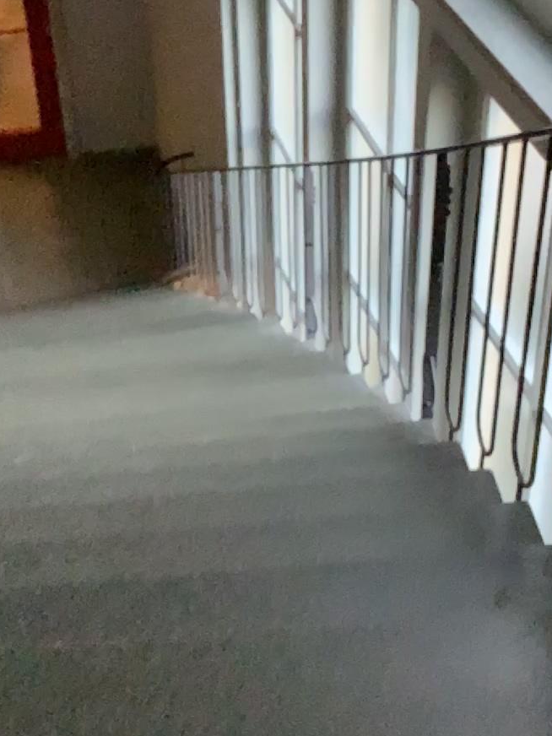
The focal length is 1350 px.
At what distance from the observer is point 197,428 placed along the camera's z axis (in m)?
4.00

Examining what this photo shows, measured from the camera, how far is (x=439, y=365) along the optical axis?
3670mm

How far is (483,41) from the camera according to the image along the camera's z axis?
154 inches

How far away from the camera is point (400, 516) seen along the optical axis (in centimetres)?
278

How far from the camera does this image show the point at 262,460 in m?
3.48

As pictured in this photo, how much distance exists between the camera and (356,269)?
4.83 m

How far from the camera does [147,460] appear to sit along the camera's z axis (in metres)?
3.56
